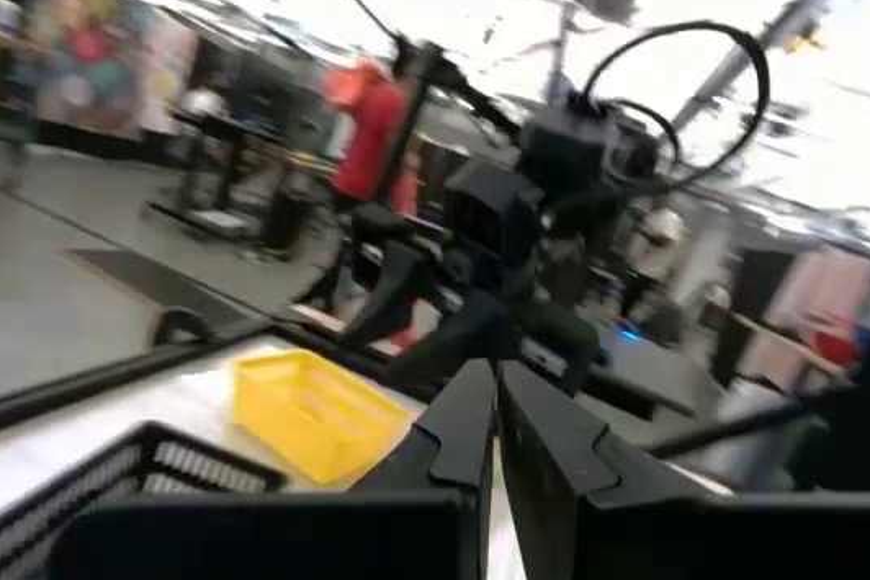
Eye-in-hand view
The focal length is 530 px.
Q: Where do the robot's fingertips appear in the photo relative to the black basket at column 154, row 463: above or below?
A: Above
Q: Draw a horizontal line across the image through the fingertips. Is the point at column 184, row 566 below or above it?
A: Below
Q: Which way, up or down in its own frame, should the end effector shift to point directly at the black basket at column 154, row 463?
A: down
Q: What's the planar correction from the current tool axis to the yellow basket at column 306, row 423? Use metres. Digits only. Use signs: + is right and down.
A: -0.133, 0.208
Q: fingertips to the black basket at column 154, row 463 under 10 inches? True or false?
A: False
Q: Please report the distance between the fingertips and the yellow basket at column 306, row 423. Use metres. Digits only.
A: 0.382
